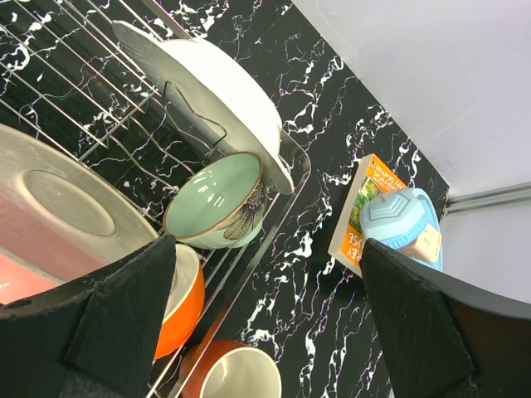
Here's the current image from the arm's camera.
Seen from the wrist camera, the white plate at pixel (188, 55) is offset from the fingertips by 0.056 m left.
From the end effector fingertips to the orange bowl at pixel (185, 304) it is 0.134 m.
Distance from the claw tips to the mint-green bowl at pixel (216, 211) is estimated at 0.186 m.
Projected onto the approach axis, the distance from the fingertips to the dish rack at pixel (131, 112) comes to 0.254 m.
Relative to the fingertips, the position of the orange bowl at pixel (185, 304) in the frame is lower.
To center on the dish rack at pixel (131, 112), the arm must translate left.
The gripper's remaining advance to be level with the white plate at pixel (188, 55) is 0.153 m.
